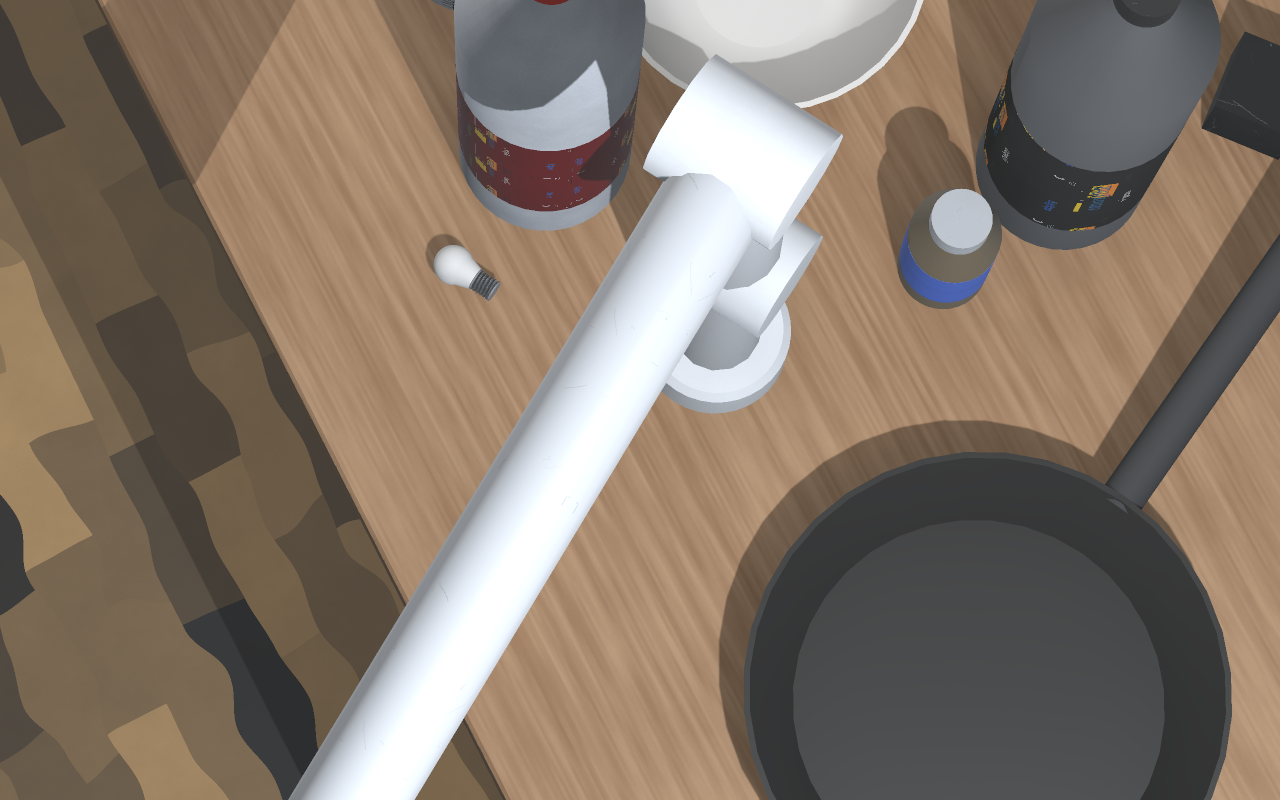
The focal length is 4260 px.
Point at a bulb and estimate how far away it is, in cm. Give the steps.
Pixel: (463, 271)
Edges: (439, 251), (489, 299)
Span in the image = √((489 - 439)² + (299 - 251)²) = 69 px
Physical span ≈ 3.5 cm
Distance from the camera = focal length · physical span / span in the image = 4260 · 3.5 / 69 = 216.1 cm
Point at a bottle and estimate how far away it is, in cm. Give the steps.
Pixel: (949, 248)
Edges: (907, 228), (990, 267)
Span in the image = √((990 - 907)² + (267 - 228)²) = 92 px
Physical span ≈ 4.5 cm
Distance from the camera = focal length · physical span / span in the image = 4260 · 4.5 / 92 = 208.4 cm
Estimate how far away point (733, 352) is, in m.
2.08
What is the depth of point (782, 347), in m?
2.13
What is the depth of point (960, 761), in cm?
211.6
